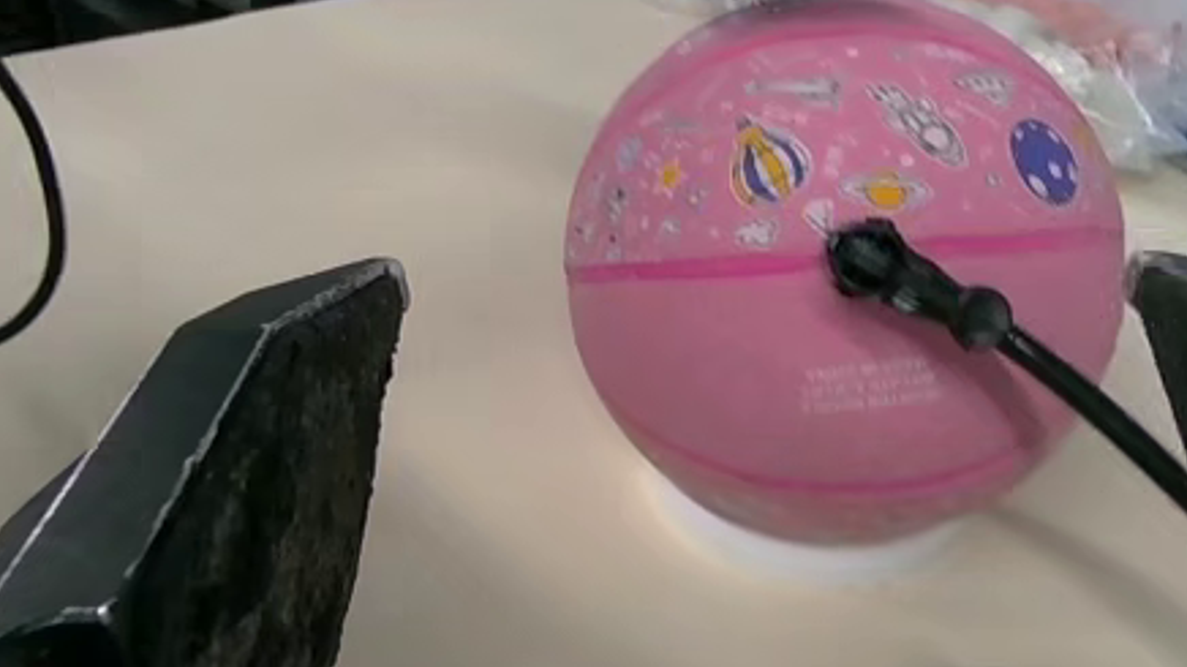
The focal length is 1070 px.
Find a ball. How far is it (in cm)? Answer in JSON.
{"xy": [812, 415], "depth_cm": 27.5}
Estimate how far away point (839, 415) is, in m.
0.27
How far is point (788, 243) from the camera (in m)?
0.27
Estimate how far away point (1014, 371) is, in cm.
27.6
